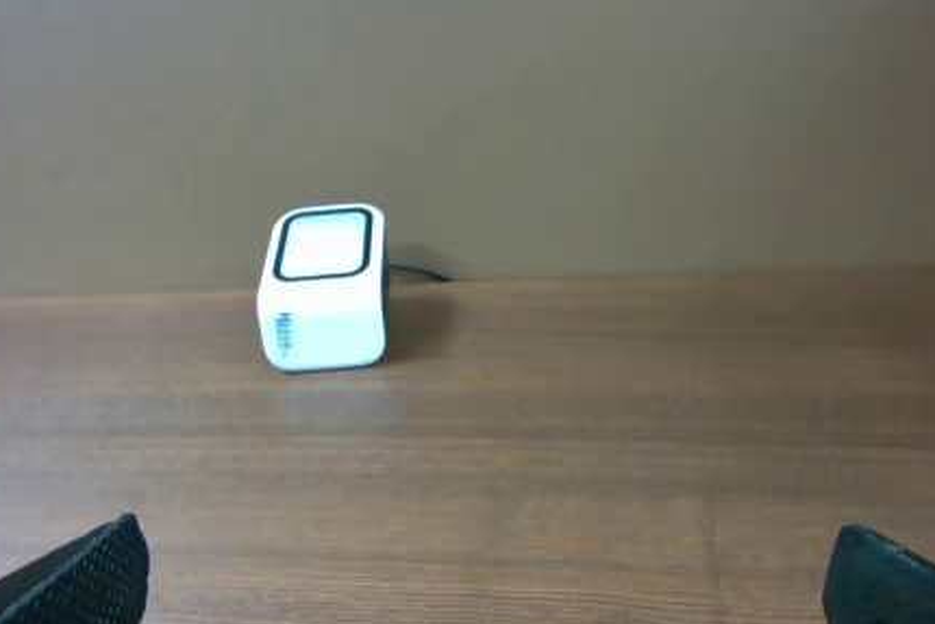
Along the line the hand is pointing, how far ahead of the fingertips does the white barcode scanner lie? Measure in cm.
38.7 cm
Lateral offset, tool tip to the white barcode scanner? Measure in cm.
11.9 cm left
